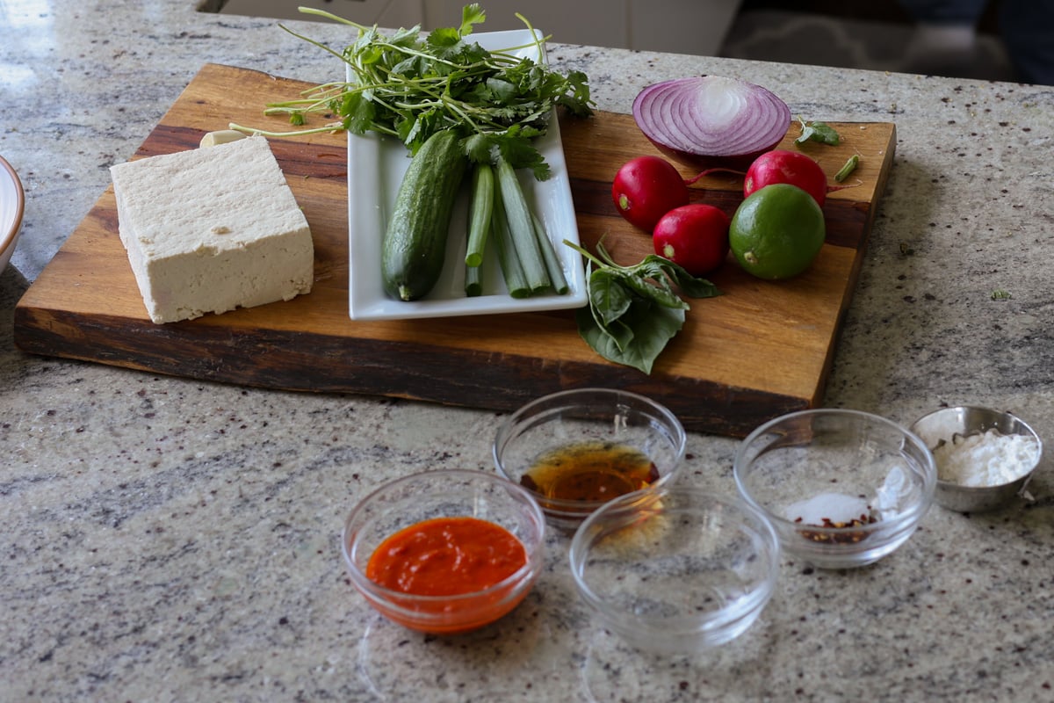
What's the physical length of the red onion half? Tell me briefly.
I'd put the red onion half at 9.0 cm.
The bowl of red sauce at <444, 549> width? Tell me briefly.
Looks like 9.1 cm.
Do you think the small glass bowl at <675, 567> or the ceramic serving plate at <449, 291> is closer to the camera? Tell me briefly.
The small glass bowl is in front.
Hey, which is nearer the camera, the red onion half or the bowl of red sauce at <444, 549>? Tell me briefly.
The bowl of red sauce.
